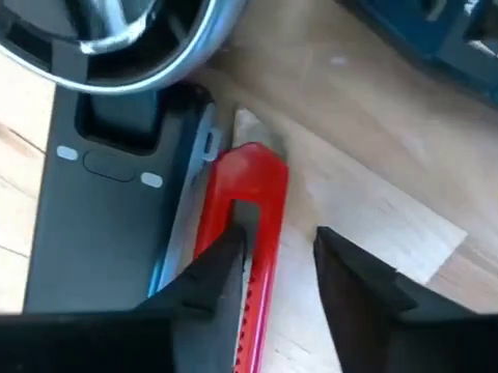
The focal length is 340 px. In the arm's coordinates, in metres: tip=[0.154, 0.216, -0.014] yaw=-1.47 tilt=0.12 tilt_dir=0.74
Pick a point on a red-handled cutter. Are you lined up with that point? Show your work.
Red-handled cutter: pixel (254, 197)
Going straight down, the gripper lands at: (289, 244)
Offset right in the image ≈ -0.011 m
Offset up in the image ≈ 0.018 m
Image right, in the arm's axes = (cos(yaw), sin(yaw)) = (cos(-1.47), sin(-1.47)) = (0.101, -0.995)
Image up, in the arm's axes = (-sin(yaw), cos(yaw)) = (0.995, 0.101)
Move = offset right × image right + offset up × image up = -0.011 × (0.101, -0.995) + 0.018 × (0.995, 0.101) = (0.017, 0.013) m
New position = tip + move = (0.154, 0.216) + (0.017, 0.013) = (0.171, 0.229) m
Length of the move = √(0.017² + 0.013²) = 0.021 m
Lined up (within 0.02 m)? 0.021 ≥ 0.02, so no
